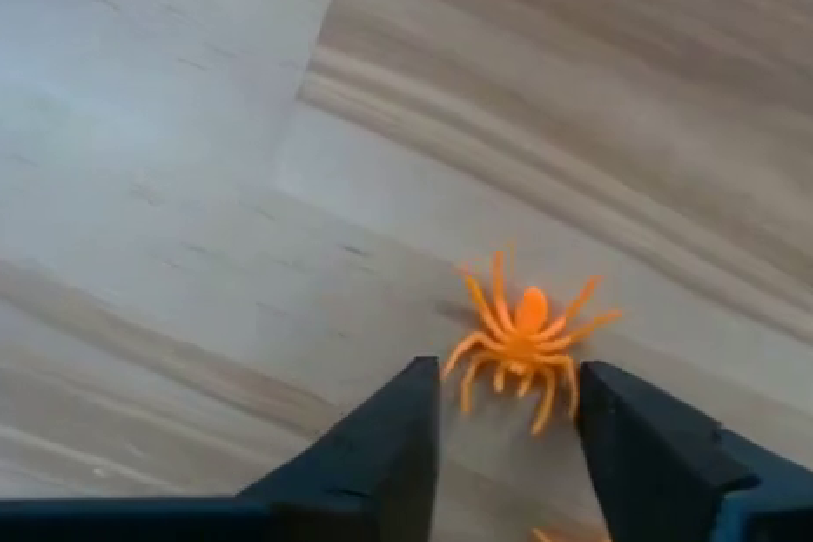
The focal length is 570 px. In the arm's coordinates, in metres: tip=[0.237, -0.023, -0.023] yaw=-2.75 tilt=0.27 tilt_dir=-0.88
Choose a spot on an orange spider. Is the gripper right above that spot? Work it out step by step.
Orange spider: at (519, 338)
Where the gripper would land: (521, 381)
Gap right in the image ≈ 0.000 m
Gap up in the image ≈ 0.010 m
Image right, in the arm's axes = (cos(yaw), sin(yaw)) = (cos(-2.75), sin(-2.75)) = (-0.924, -0.382)
Image up, in the arm's axes = (-sin(yaw), cos(yaw)) = (0.382, -0.924)
Move = gap right × image right + gap up × image up = 0.000 × (-0.924, -0.382) + 0.010 × (0.382, -0.924) = (0.004, -0.009) m
New position = tip + move = (0.237, -0.023) + (0.004, -0.009) = (0.241, -0.032) m
Length of the move = √(0.004² + (-0.009)²) = 0.010 m
Lined up (within 0.02 m)? 0.010 < 0.02, so yes
